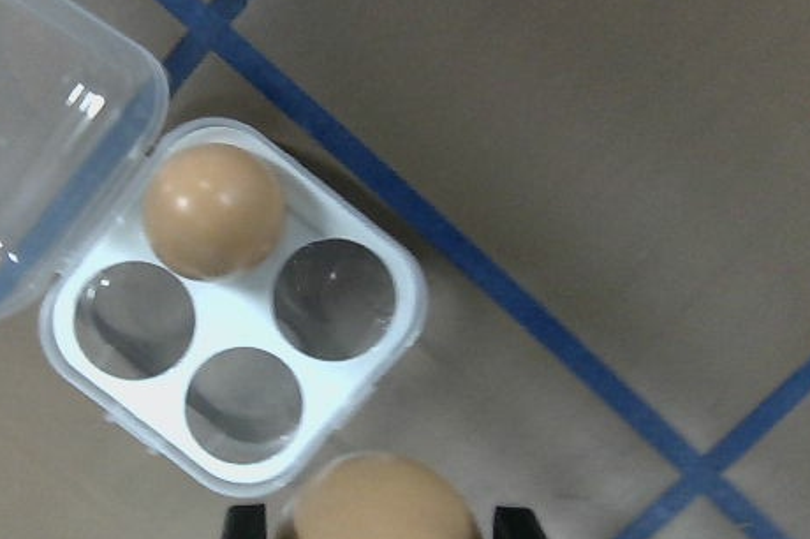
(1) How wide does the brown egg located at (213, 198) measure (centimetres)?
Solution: around 4.1 cm
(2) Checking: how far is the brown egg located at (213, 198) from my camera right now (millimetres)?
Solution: around 229 mm
